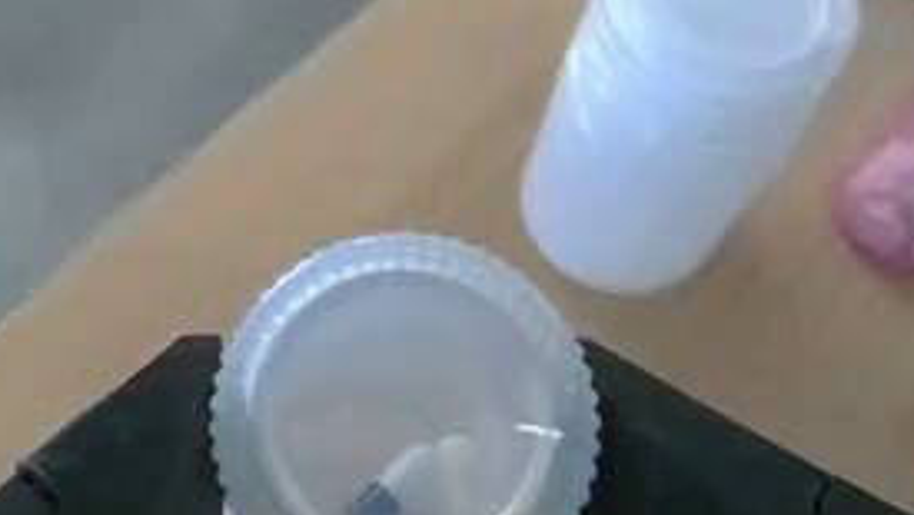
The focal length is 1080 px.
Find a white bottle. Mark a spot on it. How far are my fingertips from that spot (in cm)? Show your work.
Where the fingertips would meet: pixel (406, 394), depth: about 11.0 cm
White bottle: pixel (716, 31), depth: about 13.3 cm
Ahead = object depth - fingertip depth = 13.3 - 11.0 = 2.3 cm
Right of the fingertips: about 4.1 cm
Down from the fingertips: about -4.1 cm
Total distance = sqrt(ahead^2 + right^2 + down^2) = sqrt(2.3^2 + 4.1^2 + (-4.1)^2) = 6.2 cm
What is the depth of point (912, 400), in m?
0.165
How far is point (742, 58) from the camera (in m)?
0.132
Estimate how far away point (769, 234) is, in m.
0.178
